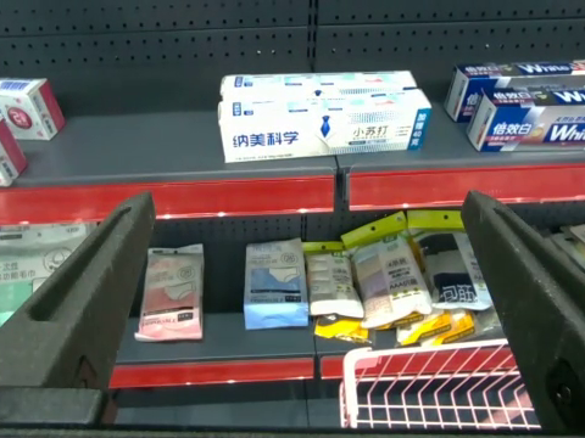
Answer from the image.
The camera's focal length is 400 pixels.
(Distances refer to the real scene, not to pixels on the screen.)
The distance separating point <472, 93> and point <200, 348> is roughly 23 inches.
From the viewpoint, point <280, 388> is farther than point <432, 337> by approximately 12 inches.
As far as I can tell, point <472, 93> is 18 inches from the camera.
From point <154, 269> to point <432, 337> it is 21 inches.
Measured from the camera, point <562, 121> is 17 inches away.
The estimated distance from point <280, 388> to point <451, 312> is 20 inches.
